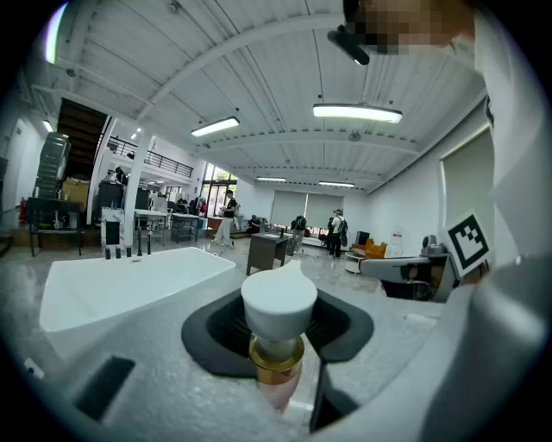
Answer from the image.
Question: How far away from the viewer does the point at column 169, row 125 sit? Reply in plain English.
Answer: The estimated depth of the point at column 169, row 125 from the camera is 2.19 meters.

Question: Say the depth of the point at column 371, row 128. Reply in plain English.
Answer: The z-distance from the camera to the point at column 371, row 128 is 1.71 meters.

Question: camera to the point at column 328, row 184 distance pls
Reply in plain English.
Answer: The depth of the point at column 328, row 184 is 4.24 meters.

